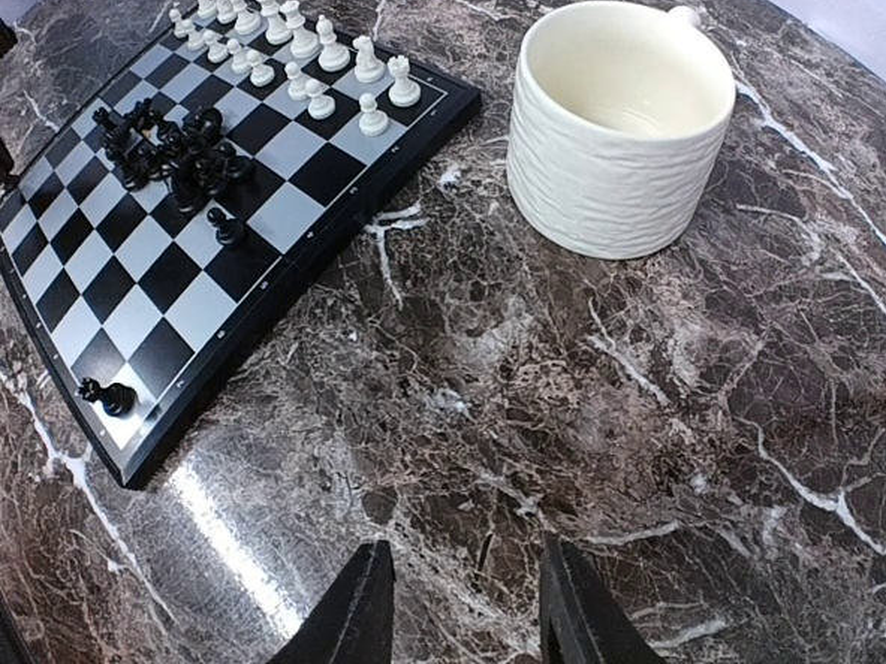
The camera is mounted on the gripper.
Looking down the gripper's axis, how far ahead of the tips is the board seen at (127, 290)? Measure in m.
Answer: 0.156 m
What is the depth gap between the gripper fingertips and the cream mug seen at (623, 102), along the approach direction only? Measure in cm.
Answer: 20.0 cm
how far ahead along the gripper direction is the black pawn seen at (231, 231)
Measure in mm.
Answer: 170 mm
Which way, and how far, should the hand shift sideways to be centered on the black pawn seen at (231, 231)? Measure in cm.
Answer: left by 11.9 cm
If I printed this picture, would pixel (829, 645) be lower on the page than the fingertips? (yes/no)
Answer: yes
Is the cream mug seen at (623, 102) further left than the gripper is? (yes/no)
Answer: no
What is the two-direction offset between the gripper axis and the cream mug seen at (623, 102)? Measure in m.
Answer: right by 0.079 m and up by 0.078 m
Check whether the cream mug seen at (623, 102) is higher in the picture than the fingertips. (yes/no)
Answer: yes
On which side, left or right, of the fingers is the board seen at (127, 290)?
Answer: left
